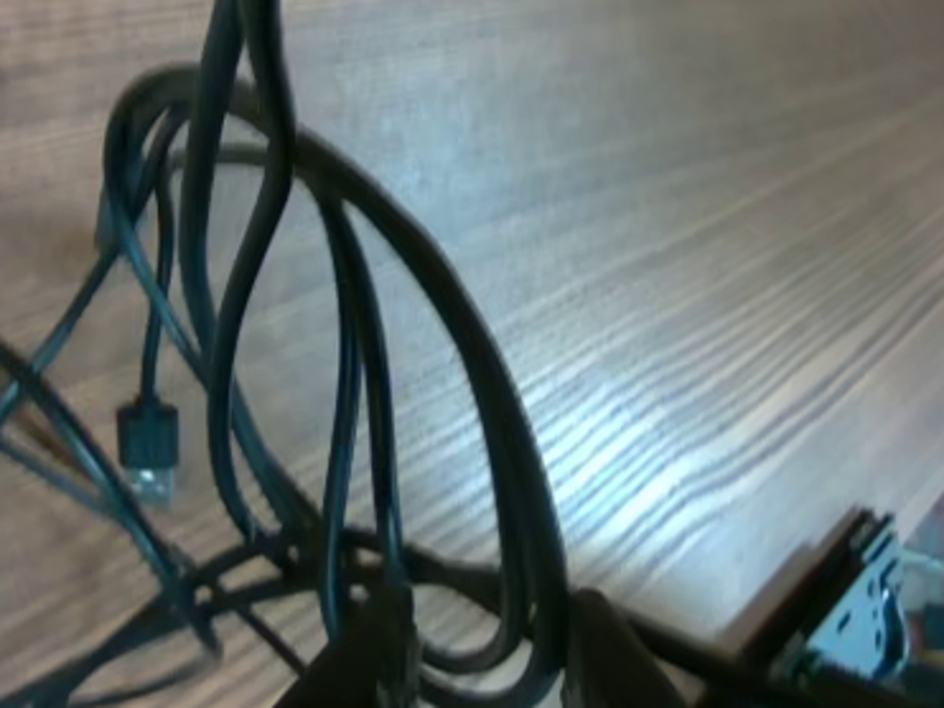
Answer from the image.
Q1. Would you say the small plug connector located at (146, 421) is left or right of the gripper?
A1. left

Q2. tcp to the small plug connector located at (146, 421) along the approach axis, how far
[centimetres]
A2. 11.8cm

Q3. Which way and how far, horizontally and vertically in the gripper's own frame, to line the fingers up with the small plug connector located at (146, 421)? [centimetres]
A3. left by 9.5cm and down by 4.6cm

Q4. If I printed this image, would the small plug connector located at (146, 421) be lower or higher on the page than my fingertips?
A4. higher

